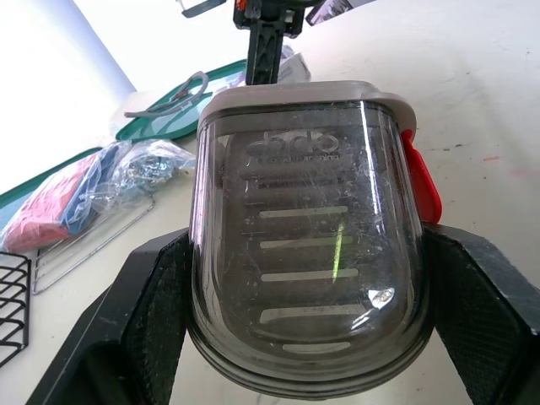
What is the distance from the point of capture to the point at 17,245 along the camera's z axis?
436mm

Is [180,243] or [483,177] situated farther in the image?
[483,177]

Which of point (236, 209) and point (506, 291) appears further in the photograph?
point (236, 209)

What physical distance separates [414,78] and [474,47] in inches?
2.49

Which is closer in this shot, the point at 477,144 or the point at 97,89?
the point at 477,144

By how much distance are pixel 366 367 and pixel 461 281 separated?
0.028 metres

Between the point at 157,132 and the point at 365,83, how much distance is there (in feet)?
1.626

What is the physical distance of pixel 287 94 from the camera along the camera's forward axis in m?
0.102

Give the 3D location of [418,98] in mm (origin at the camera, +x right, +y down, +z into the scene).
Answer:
(137, -98, 308)

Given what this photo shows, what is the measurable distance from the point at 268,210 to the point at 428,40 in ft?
1.285

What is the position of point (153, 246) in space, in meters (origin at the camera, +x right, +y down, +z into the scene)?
(-0.030, 0.011, 0.082)

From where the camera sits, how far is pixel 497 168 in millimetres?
215

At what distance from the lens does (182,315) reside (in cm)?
8.4

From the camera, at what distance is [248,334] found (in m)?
0.076

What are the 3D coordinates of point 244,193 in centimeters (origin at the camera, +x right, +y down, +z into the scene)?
(-0.8, -0.3, 9.2)

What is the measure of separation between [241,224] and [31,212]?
47.0 cm

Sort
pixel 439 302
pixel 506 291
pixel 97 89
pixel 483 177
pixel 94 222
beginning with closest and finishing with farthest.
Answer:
pixel 506 291 < pixel 439 302 < pixel 483 177 < pixel 94 222 < pixel 97 89

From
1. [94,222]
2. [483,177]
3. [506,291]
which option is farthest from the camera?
[94,222]

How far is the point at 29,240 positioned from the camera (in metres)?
0.427

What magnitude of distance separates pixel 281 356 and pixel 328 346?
1.1cm

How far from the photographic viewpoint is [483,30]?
0.341 m

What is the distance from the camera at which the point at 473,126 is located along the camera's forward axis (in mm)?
250

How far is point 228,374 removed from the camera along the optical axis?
76mm
